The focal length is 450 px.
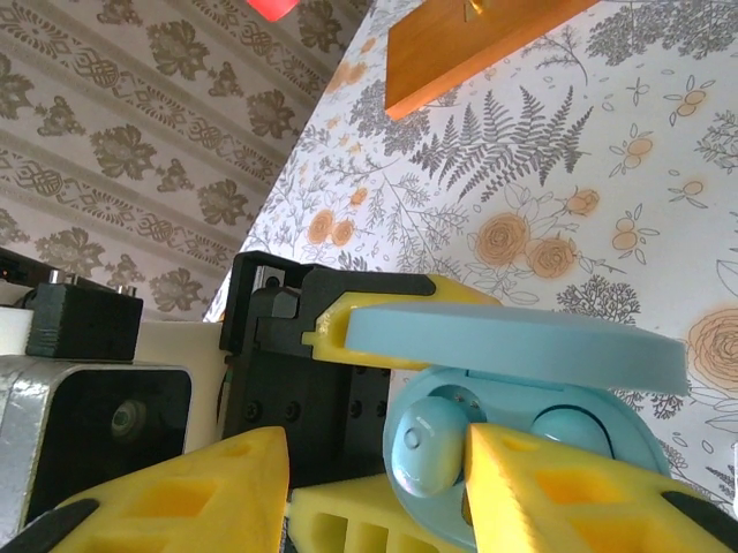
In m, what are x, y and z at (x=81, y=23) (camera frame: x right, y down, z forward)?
(-0.316, -0.274, 0.483)

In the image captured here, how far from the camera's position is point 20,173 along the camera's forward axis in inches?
19.43

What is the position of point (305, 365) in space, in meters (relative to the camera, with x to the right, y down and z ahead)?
(-0.022, 0.030, 0.148)

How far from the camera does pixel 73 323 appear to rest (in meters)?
0.096

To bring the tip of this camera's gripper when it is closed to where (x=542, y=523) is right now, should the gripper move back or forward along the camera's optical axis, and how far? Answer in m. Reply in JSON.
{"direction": "back", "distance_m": 0.036}

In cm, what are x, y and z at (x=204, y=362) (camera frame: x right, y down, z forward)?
(-5.3, 2.7, 14.1)

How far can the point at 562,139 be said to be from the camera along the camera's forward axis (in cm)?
30.8

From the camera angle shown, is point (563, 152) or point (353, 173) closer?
point (563, 152)

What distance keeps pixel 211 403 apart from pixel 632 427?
0.381ft

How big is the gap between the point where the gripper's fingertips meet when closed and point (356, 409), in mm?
72

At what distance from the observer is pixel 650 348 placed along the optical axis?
66 mm

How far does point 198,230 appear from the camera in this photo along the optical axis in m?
0.628

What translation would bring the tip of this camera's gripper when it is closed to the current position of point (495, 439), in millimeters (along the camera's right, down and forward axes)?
(21, -6, -12)

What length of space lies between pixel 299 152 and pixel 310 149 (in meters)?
0.025

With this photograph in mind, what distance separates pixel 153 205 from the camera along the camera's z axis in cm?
58.4

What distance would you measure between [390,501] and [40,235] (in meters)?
0.576

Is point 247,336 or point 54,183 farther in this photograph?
point 54,183

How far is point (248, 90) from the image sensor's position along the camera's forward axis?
60.5 centimetres

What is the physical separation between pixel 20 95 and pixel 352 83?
0.358 m

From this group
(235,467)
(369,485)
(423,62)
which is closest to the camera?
(235,467)

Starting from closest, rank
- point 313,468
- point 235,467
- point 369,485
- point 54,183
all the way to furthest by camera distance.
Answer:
point 235,467, point 369,485, point 313,468, point 54,183

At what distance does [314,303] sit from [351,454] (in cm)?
6.4

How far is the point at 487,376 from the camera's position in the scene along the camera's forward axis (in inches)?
3.83

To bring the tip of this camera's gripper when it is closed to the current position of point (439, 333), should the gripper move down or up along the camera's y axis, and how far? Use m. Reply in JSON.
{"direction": "up", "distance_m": 0.026}

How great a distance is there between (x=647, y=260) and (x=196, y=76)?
1.797 ft

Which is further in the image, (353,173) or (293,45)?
(293,45)

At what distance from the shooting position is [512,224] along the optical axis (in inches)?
12.28
